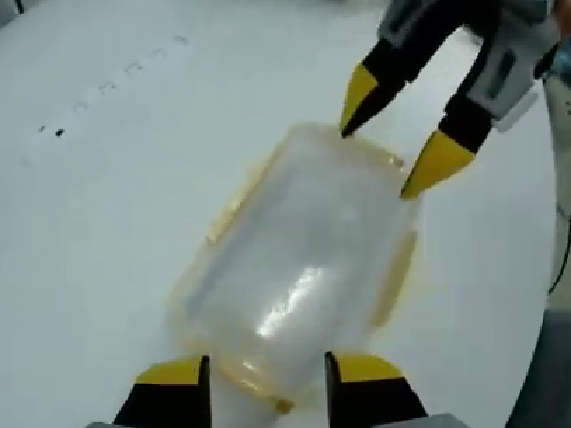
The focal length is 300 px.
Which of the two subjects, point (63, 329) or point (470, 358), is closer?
point (63, 329)

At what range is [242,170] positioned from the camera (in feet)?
0.860

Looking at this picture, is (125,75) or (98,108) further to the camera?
(125,75)

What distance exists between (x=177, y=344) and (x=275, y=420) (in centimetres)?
9.2

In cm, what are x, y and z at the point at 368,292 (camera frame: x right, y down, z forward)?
(6.8, 6.4, 23.2)

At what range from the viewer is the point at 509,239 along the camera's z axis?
28.0 centimetres

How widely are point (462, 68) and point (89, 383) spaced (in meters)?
0.678

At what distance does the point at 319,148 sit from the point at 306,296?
0.143 meters

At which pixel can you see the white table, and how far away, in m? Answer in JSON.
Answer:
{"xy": [52, 232], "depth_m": 0.209}

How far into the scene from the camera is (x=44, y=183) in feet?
0.742

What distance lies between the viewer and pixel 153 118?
27.5 centimetres

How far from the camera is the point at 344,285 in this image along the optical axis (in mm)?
231

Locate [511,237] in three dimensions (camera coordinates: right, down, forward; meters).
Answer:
(0.273, 0.028, 0.282)

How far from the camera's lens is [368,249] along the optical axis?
24.8cm

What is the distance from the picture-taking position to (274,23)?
1.261 ft

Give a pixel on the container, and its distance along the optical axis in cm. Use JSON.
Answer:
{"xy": [296, 260], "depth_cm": 23.5}

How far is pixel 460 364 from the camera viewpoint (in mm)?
214

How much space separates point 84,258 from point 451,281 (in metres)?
0.328

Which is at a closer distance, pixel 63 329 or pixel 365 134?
pixel 63 329
